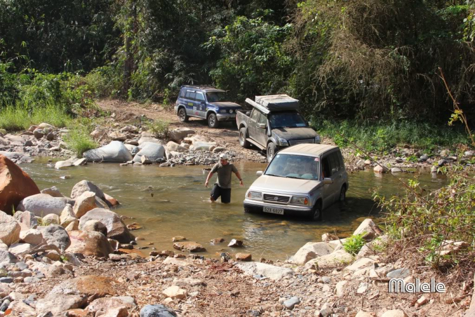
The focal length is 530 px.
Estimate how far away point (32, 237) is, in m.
8.352
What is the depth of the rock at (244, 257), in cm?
928.9
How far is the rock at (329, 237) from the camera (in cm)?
1055.5
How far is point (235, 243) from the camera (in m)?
10.227
